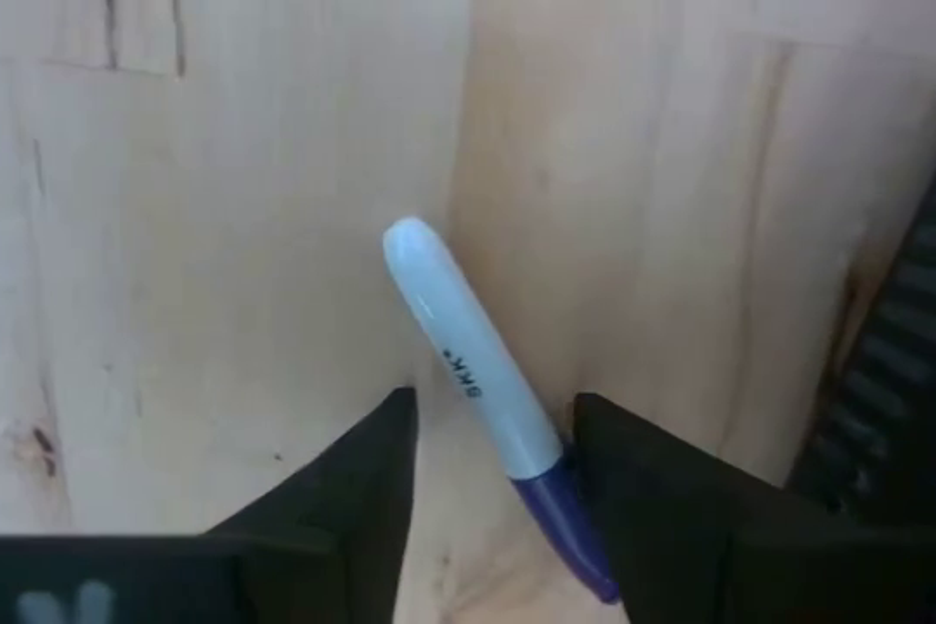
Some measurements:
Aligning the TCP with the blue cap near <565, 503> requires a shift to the right.
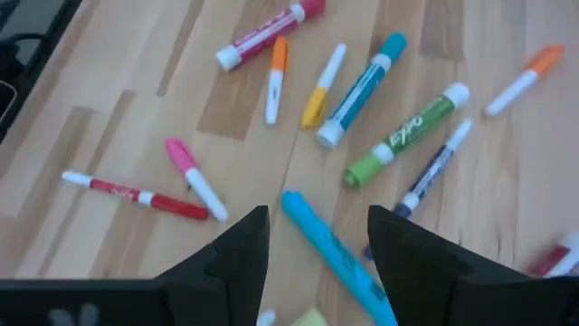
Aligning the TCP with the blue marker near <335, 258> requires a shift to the right.
